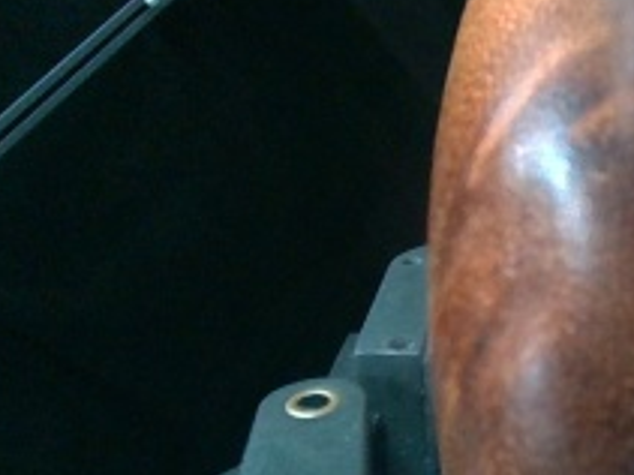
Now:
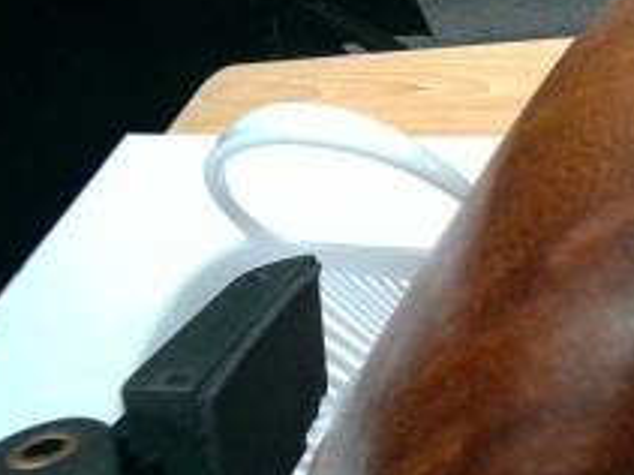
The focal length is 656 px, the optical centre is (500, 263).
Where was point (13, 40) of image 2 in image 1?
[356, 160]
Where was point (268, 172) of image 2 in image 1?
hidden
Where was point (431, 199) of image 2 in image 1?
out of view
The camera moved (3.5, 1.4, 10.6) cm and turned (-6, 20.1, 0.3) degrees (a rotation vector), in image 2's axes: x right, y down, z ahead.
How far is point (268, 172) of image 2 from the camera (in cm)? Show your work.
In image 1: hidden, so can't triangulate
Estimated depth ~ 39.5 cm
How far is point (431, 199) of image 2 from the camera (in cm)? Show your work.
In image 1: out of view, so can't triangulate
Estimated depth ~ 33.0 cm
